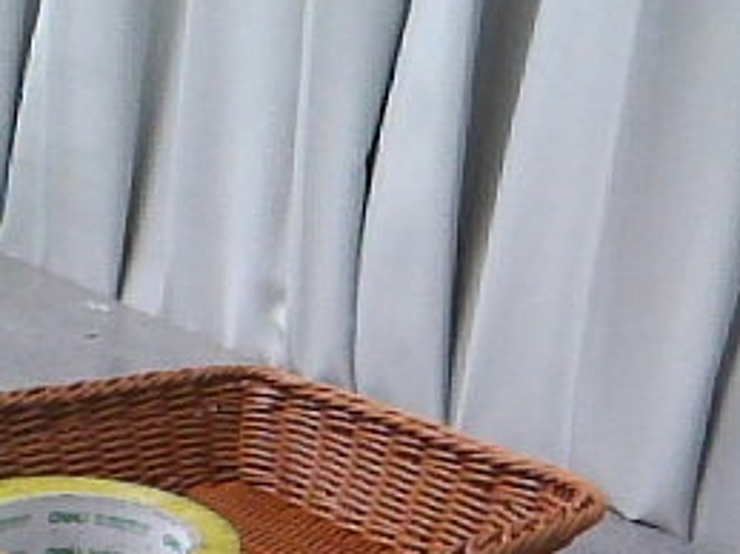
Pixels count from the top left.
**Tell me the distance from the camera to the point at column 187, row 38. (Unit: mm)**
1041 mm

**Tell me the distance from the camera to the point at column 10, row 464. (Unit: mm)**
627 mm

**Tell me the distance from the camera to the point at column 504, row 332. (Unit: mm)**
843 mm

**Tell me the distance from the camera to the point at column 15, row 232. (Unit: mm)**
1207 mm

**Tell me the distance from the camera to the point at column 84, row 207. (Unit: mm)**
1147 mm

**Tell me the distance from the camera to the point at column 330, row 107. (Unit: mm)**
920 mm

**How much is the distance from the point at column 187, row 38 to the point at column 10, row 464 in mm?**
488 mm

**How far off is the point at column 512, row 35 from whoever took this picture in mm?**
844 mm

